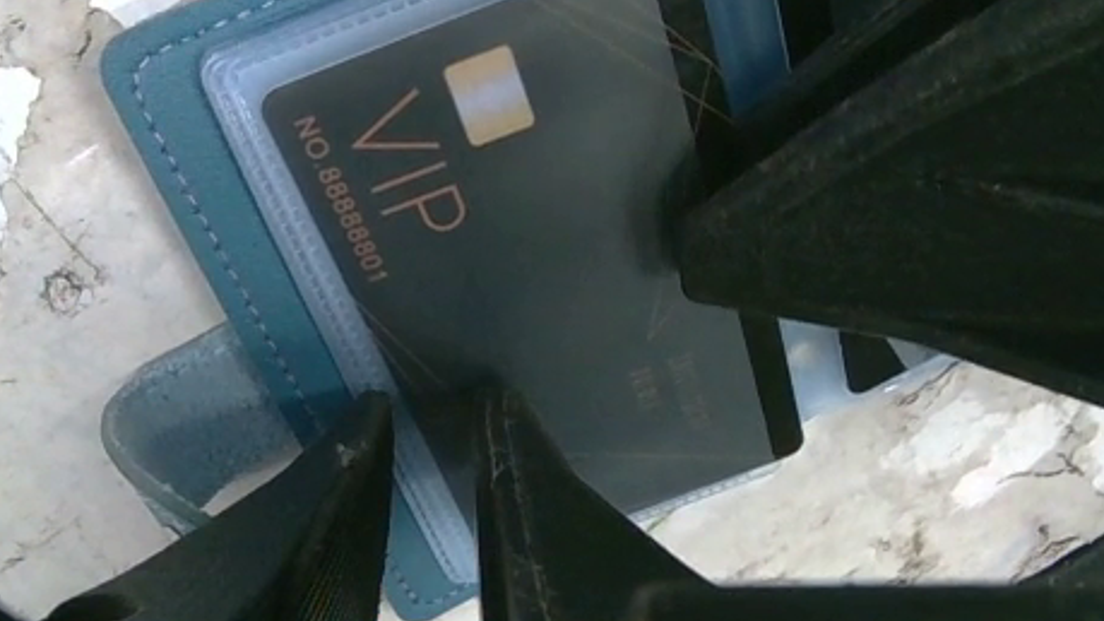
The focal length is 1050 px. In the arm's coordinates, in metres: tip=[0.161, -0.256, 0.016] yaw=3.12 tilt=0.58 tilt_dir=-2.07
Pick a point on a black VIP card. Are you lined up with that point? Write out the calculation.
Black VIP card: pixel (499, 169)
Where the gripper would land: (432, 409)
Offset right in the picture ≈ 0.008 m
Offset up in the picture ≈ 0.035 m
Picture right, in the arm's axes = (cos(yaw), sin(yaw)) = (cos(3.12), sin(3.12)) = (-1.000, 0.022)
Picture up, in the arm's axes = (-sin(yaw), cos(yaw)) = (-0.022, -1.000)
Move = offset right × picture right + offset up × picture up = 0.008 × (-1.000, 0.022) + 0.035 × (-0.022, -1.000) = (-0.009, -0.035) m
Goal = tip + move = (0.161, -0.256) + (-0.009, -0.035) = (0.152, -0.291) m
Distance to move = √((-0.009)² + (-0.035)²) = 0.036 m
Lined up (within 0.02 m)? 0.036 ≥ 0.02, so no
